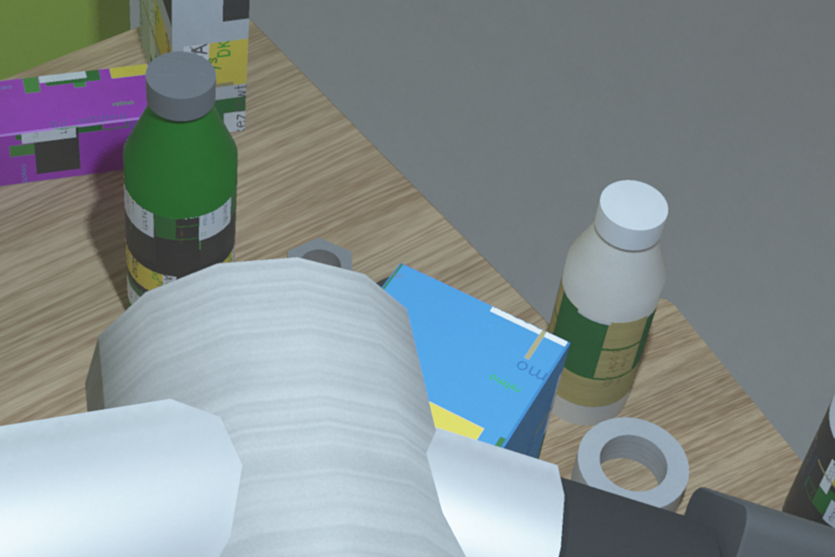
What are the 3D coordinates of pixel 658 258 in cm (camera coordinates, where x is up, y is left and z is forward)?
(0.9, -10.7, 76.8)

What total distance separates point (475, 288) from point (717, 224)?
3.954 ft

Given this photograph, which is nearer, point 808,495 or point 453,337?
point 453,337

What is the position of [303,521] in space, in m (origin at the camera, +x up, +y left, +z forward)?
(-0.060, 0.028, 0.423)

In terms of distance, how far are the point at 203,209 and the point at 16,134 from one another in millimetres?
155

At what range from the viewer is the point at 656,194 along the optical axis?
759mm

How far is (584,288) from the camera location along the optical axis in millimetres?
771

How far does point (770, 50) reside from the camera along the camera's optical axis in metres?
2.267

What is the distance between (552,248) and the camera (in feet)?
6.538

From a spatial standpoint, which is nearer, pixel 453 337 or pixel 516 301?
pixel 453 337

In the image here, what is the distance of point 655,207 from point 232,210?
19.3cm

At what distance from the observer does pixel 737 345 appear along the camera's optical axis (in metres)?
1.924

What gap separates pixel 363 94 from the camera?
2131 mm

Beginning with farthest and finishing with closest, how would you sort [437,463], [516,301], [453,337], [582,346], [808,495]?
1. [516,301]
2. [582,346]
3. [808,495]
4. [453,337]
5. [437,463]

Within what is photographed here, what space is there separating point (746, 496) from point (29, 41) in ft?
1.896

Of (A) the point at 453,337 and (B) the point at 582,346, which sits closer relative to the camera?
(A) the point at 453,337

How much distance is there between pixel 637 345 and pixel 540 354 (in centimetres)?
20.8

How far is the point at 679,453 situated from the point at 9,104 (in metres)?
0.383

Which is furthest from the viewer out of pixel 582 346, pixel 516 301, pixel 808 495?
pixel 516 301

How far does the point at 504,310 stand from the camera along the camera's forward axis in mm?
879

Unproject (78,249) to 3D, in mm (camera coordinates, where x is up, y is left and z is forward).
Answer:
(15, 172, 877)

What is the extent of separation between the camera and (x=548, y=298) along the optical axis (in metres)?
1.942

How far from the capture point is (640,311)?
0.776 metres
